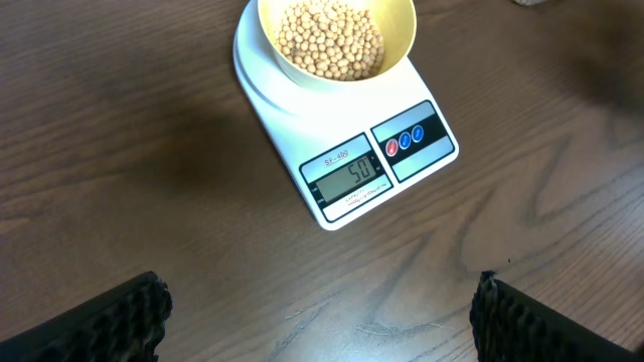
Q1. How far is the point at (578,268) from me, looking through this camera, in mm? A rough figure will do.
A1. 314

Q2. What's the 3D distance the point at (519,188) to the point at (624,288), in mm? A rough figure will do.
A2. 139

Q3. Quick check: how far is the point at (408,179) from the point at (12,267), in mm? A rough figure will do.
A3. 321

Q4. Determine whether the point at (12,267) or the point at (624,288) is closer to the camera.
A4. point at (12,267)

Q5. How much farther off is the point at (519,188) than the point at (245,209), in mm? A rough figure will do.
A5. 44

